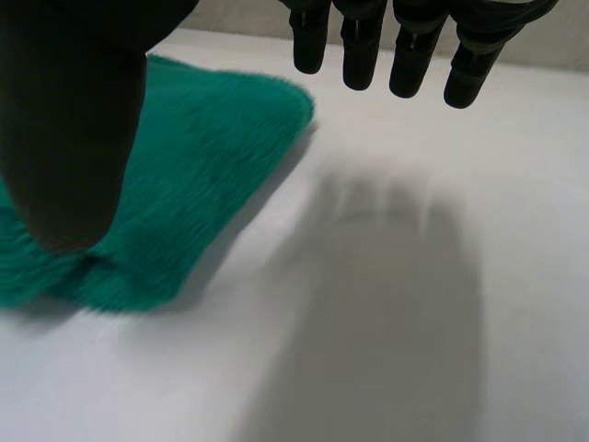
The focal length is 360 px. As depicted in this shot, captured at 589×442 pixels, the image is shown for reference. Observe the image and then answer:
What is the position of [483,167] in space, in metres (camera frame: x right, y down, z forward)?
(0.132, -0.035, 0.247)

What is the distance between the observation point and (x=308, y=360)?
128 mm

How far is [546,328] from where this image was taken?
139 millimetres

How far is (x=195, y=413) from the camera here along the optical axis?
11.5cm

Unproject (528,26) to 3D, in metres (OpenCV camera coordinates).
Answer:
(0.346, -0.280, 0.523)

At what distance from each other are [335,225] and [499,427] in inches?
4.28

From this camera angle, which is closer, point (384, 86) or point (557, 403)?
point (557, 403)

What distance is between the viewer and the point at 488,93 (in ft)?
1.34

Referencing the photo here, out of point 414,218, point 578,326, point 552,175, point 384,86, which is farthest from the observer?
point 384,86

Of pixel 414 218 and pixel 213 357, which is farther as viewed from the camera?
pixel 414 218

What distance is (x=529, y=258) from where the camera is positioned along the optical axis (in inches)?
6.75

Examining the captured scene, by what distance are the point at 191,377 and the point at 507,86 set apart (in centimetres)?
48.8

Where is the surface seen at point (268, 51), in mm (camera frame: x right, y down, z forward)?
(-37, -267, 577)

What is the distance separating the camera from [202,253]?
0.17 meters

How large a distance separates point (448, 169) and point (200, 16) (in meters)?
0.68

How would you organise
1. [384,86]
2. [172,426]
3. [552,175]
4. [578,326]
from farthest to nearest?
[384,86] → [552,175] → [578,326] → [172,426]

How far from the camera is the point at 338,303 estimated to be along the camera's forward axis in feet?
0.48

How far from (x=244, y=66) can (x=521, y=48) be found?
417 millimetres

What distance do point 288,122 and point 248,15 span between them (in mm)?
556

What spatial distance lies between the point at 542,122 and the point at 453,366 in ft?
0.97

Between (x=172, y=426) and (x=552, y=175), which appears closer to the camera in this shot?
(x=172, y=426)

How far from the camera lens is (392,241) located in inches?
7.06

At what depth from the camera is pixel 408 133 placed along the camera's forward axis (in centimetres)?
29.1
